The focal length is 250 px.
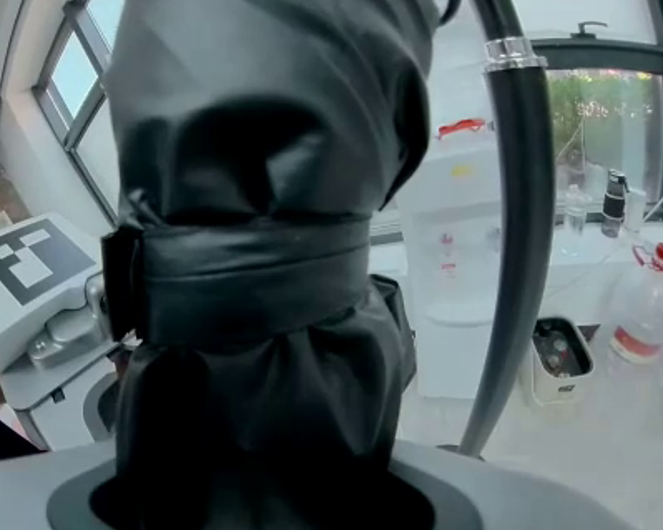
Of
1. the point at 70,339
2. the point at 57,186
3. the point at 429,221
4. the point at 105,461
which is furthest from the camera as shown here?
the point at 57,186

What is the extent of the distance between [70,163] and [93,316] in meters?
2.544

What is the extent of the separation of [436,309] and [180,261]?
2.385 ft

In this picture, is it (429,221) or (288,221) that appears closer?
(288,221)

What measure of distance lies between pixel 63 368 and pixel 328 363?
5.11 inches

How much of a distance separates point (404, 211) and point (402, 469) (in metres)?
0.573

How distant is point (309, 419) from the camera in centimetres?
6.0

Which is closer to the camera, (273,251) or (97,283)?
(273,251)

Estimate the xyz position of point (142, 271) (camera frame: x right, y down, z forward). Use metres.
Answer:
(-0.051, 0.000, 0.056)

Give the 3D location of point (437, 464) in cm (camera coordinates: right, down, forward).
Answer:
(3.9, 6.3, 6.8)

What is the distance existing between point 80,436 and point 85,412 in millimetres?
12

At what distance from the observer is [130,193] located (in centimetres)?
5.4

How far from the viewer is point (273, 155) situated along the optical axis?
59 mm

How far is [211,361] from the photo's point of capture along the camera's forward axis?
0.054 meters

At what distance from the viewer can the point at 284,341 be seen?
62 mm

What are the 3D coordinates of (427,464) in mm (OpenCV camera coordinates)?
(36, 63, 69)

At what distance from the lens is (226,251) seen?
58mm

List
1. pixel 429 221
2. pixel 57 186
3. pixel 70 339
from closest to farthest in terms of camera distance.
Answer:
pixel 70 339 → pixel 429 221 → pixel 57 186

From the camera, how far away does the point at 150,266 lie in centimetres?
5.6

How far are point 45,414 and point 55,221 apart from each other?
0.122 metres

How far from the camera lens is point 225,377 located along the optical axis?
54 mm

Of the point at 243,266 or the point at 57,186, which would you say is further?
the point at 57,186

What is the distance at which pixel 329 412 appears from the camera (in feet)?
0.202
